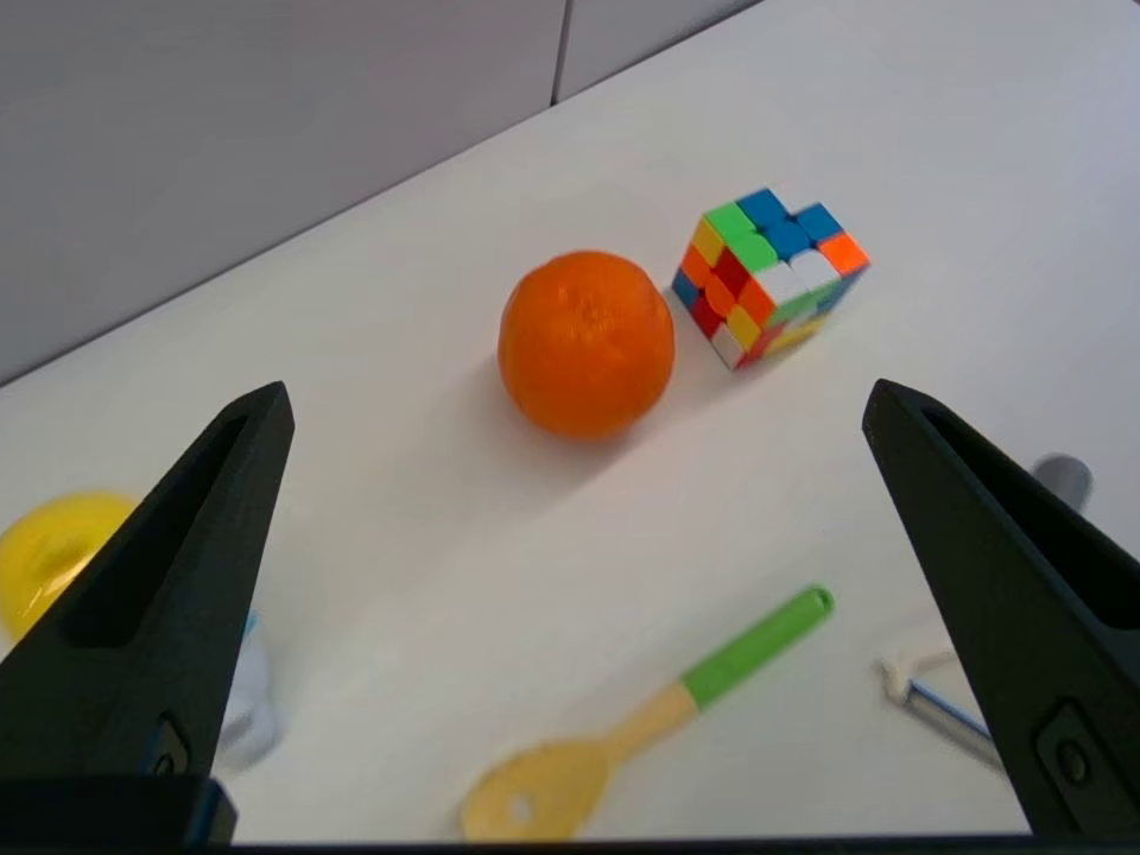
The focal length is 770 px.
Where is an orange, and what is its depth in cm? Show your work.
Position in the image: (586, 328)
Endpoints: (586, 251), (586, 438)
Span in pixels = 438 - 251 = 187 px
True span: about 7.6 cm
Depth = focal length * true span / span in pixels = 770 * 7.6 / 187 = 31.3 cm
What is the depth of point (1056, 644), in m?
0.08
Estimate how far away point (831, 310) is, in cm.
36.9
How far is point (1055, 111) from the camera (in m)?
0.47
